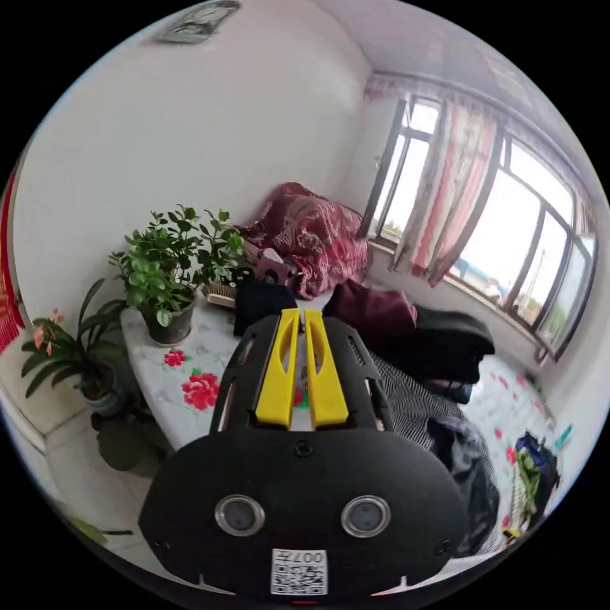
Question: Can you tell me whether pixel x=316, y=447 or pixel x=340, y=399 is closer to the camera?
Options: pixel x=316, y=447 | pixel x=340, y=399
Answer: pixel x=316, y=447

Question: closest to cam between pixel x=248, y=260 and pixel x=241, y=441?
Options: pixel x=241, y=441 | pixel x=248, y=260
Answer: pixel x=241, y=441

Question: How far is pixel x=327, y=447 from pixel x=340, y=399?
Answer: 0.9 inches

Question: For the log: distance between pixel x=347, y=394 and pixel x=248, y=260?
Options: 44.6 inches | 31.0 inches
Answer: 44.6 inches

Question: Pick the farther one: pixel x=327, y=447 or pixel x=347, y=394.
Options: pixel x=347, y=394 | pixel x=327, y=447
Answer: pixel x=347, y=394

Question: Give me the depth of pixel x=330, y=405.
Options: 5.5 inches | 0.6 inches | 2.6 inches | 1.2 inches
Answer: 2.6 inches

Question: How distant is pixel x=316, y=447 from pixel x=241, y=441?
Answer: 0.9 inches

